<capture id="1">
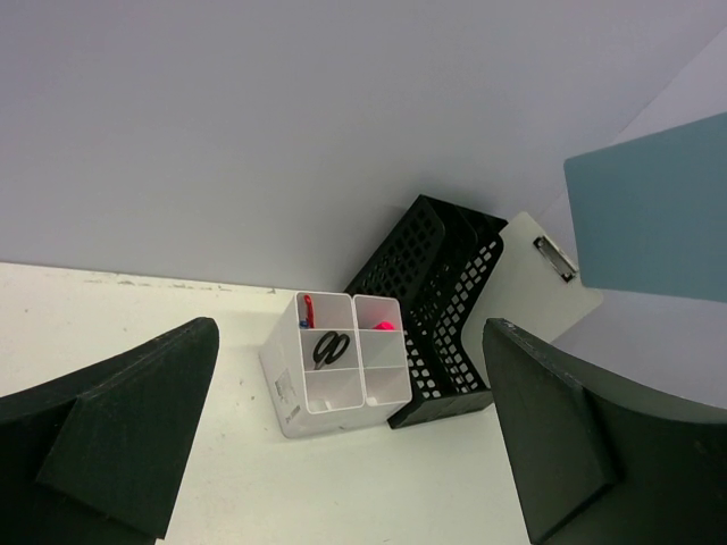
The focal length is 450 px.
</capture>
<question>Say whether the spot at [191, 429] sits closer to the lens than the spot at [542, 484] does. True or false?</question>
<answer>false</answer>
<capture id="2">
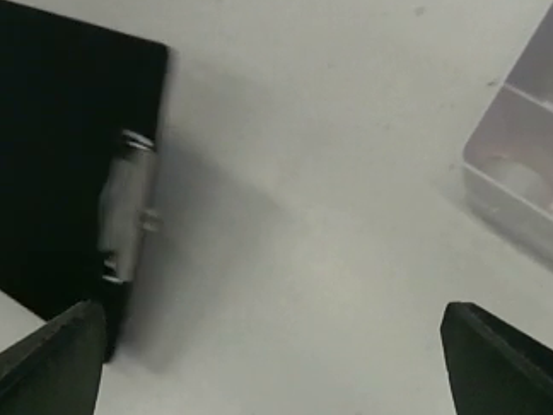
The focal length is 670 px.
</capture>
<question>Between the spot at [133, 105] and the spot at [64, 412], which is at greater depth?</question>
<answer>the spot at [133, 105]</answer>
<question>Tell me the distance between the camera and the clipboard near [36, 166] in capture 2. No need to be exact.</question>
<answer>49 centimeters</answer>
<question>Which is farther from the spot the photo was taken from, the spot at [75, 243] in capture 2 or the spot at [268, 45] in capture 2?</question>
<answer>the spot at [268, 45] in capture 2</answer>
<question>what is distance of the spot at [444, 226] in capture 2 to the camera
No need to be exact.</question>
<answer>47 centimeters</answer>
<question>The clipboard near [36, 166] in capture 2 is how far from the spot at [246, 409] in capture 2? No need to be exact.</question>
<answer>23 centimeters</answer>
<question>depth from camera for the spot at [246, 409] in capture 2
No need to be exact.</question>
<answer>45 centimeters</answer>
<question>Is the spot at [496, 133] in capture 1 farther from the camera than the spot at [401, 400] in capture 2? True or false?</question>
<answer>true</answer>
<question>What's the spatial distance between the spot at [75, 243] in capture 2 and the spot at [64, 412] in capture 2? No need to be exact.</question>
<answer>35 centimeters</answer>
